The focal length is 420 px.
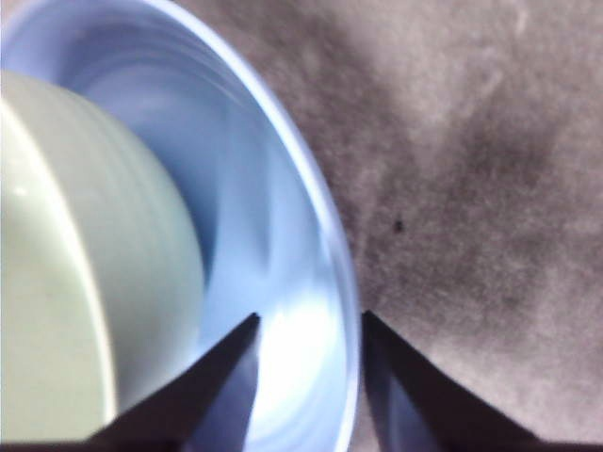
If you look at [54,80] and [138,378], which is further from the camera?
[54,80]

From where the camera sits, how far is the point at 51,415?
14.9 cm

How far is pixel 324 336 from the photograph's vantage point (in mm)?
132

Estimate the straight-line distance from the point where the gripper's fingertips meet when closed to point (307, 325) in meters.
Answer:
0.01

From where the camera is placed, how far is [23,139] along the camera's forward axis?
9.0cm

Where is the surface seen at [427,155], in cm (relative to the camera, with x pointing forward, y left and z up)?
(11.1, -3.1, 1.8)

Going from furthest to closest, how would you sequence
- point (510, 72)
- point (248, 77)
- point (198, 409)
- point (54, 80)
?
point (54, 80), point (248, 77), point (510, 72), point (198, 409)

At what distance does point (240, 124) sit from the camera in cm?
13.0

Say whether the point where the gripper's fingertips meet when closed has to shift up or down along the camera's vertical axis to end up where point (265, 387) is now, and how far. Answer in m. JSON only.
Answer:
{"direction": "down", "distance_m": 0.029}

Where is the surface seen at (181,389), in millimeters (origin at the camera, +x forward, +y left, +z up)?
(81, 24, -31)

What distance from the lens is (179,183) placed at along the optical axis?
0.484 feet

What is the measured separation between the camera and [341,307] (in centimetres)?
12.4

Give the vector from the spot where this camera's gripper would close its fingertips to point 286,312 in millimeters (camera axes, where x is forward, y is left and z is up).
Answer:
(15, 8, 1)

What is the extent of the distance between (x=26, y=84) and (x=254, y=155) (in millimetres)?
60

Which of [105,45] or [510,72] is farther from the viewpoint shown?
[105,45]

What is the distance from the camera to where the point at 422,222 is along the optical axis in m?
0.12

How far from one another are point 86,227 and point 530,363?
0.365 feet

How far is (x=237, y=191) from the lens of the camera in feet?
0.45

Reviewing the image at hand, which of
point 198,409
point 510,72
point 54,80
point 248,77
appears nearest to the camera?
point 198,409

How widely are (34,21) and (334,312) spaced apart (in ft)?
0.45

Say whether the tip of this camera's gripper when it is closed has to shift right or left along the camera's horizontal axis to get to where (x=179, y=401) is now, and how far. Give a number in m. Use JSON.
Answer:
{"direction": "left", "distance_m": 0.024}

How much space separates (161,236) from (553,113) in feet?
0.32

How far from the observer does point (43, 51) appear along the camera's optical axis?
146 millimetres

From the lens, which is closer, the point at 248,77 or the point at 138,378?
the point at 138,378

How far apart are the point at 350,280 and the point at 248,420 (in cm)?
4.5

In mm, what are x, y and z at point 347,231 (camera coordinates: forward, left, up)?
(128, -12, -2)
